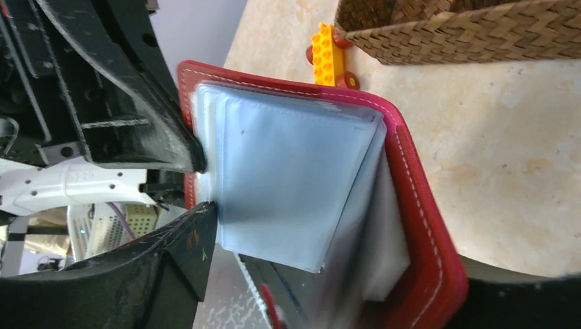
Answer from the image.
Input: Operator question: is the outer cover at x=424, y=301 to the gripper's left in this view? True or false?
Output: false
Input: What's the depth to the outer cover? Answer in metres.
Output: 0.072 m
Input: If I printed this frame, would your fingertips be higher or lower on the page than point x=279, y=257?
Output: higher
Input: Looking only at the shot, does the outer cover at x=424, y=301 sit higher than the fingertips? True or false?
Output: false
